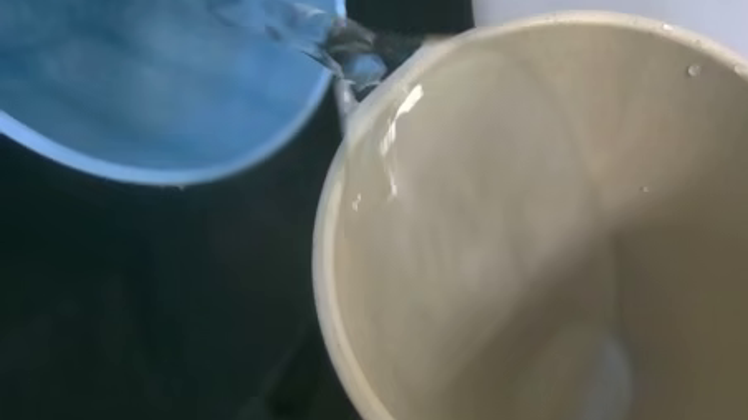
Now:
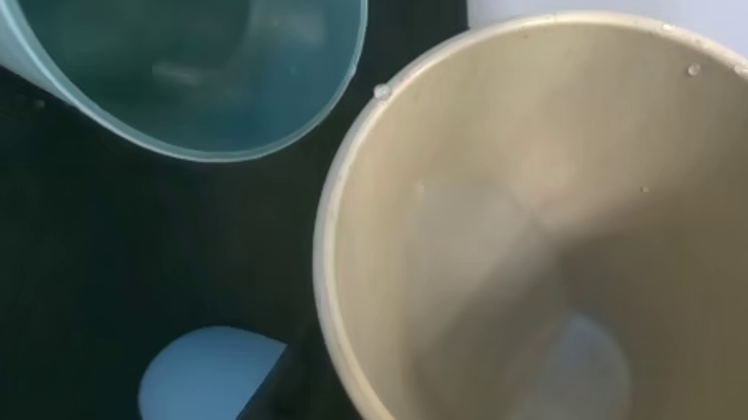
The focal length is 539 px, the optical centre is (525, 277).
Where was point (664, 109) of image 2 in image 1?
moved
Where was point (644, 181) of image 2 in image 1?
moved
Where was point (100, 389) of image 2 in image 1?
out of view
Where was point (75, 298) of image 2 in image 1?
out of view
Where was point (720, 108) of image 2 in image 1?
on the gripper
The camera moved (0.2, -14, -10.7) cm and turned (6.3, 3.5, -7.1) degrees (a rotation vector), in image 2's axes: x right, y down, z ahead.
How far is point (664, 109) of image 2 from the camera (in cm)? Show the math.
Same point in image 1: it moved, so can't triangulate
Depth ≈ 9.7 cm
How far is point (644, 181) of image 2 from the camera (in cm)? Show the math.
Same point in image 1: it moved, so can't triangulate
Depth ≈ 11.1 cm
